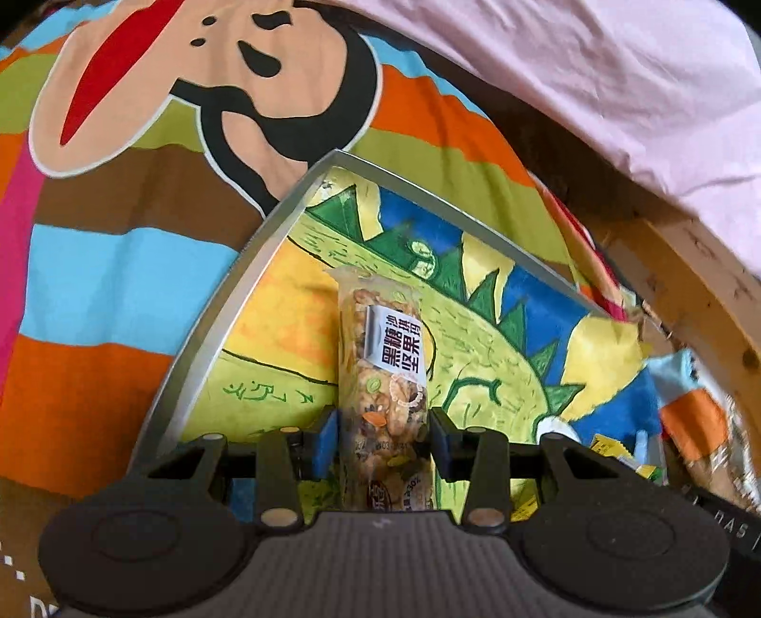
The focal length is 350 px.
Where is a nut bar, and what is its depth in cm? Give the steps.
Pixel: (381, 371)
Opposite edges: (339, 389), (426, 387)
Apparent span = sqrt((426 - 339)^2 + (389 - 387)^2) = 87 px
Physical span: about 3.8 cm
Distance = focal length * physical span / apparent span = 350 * 3.8 / 87 = 15.3 cm
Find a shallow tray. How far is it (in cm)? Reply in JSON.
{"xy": [224, 304], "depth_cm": 15.6}
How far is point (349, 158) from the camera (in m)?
0.236
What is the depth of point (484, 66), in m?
0.302
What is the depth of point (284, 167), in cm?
21.4
